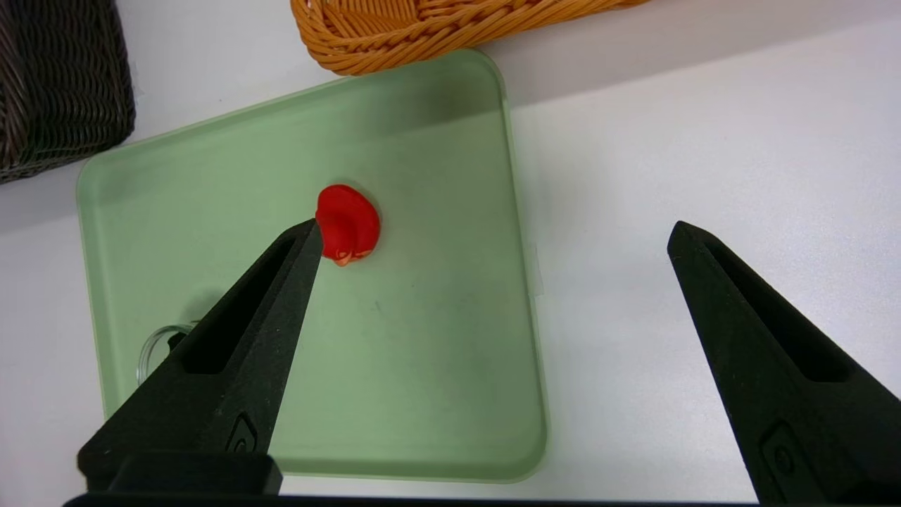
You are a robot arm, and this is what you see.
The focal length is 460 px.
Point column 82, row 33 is 4.1 cm above the table.
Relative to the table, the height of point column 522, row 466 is 0.0 cm.
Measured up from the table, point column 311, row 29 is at 8.9 cm.
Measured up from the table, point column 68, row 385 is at 0.0 cm.
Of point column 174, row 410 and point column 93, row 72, point column 174, row 410 is higher.
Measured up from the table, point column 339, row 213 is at 3.0 cm.
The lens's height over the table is 28.4 cm.
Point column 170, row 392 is 23.4 cm above the table.
